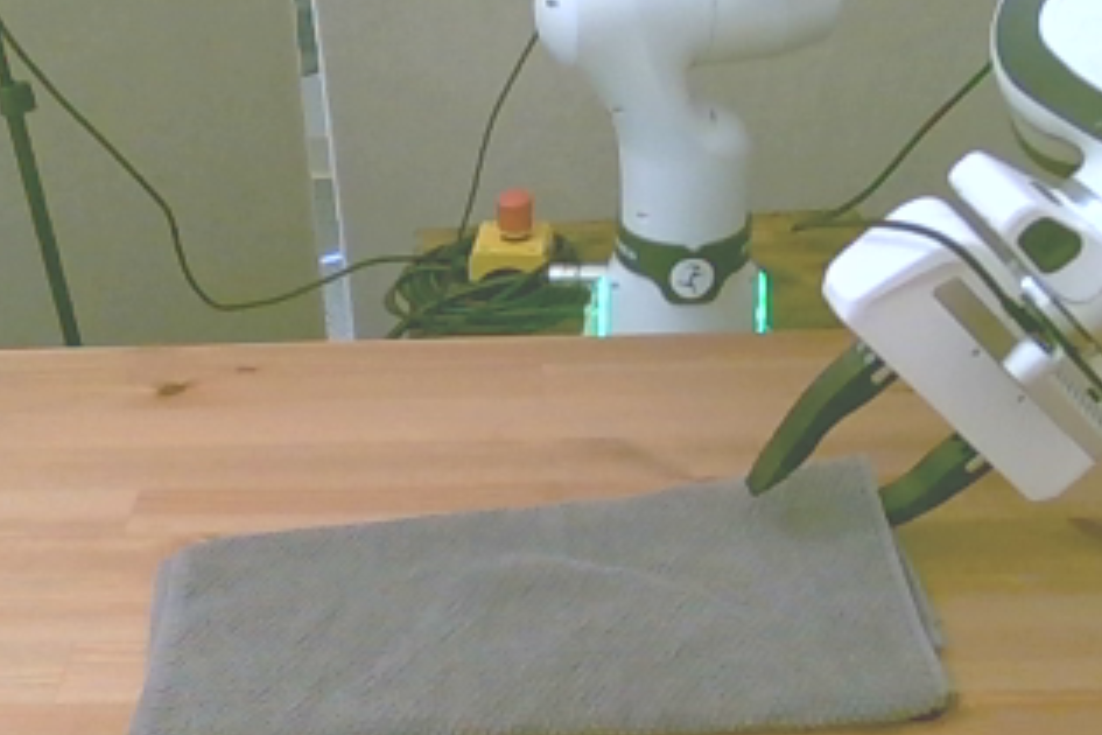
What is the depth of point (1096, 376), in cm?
71.0
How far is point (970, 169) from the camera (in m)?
0.666
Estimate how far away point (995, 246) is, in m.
0.646
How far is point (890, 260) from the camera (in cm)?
65.5
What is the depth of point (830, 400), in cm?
70.3
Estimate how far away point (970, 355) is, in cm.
69.1
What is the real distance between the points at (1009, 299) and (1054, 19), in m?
0.134
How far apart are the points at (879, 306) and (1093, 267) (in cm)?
9.9
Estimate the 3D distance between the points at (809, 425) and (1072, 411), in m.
0.144
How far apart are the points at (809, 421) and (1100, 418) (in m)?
0.160
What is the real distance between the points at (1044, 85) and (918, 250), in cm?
10.5
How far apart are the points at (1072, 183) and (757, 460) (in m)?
0.207
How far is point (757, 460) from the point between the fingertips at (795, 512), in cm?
4.6
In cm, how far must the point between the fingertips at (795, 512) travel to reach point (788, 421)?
6.1
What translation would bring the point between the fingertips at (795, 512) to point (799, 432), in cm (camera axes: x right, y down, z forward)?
-0.9, -4.4, -4.5
